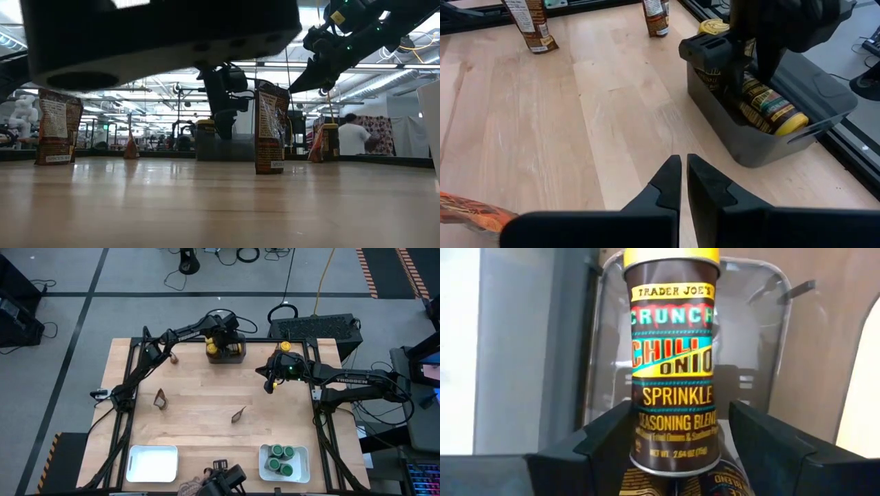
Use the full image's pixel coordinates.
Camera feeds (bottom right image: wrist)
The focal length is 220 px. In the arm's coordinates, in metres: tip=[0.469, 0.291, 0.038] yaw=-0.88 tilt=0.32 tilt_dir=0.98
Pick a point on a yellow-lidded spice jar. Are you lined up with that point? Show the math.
Yellow-lidded spice jar: pixel (673, 366)
Where the gripper would land: (682, 412)
Gap right in the picture ≈ -0.003 m
Gap up in the picture ≈ 0.023 m
Picture right, in the arm's axes = (cos(yaw), sin(yaw)) = (cos(-0.88), sin(-0.88)) = (0.637, -0.771)
Picture up, in the arm's axes = (-sin(yaw), cos(yaw)) = (0.771, 0.637)
Move = gap right × picture right + gap up × picture up = -0.003 × (0.637, -0.771) + 0.023 × (0.771, 0.637) = (0.016, 0.017) m
New position = tip + move = (0.469, 0.291) + (0.016, 0.017) = (0.485, 0.308) m
Length of the move = √(0.016² + 0.017²) = 0.023 m
Lined up (within 0.02 m)? 0.023 ≥ 0.02, so no
